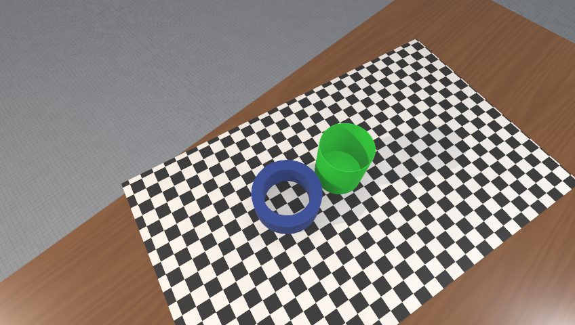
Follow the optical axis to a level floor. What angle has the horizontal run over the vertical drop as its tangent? 26°
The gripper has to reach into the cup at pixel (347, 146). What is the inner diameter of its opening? 82 millimeters
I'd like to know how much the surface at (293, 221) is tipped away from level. 1°
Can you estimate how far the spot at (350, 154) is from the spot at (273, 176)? 150 millimeters
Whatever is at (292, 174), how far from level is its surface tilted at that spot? 90°
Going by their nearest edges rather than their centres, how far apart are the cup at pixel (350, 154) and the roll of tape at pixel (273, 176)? 8 millimeters
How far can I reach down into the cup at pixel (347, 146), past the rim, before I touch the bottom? 88 millimeters
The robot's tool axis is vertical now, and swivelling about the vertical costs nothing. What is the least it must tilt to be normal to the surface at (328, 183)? 89°
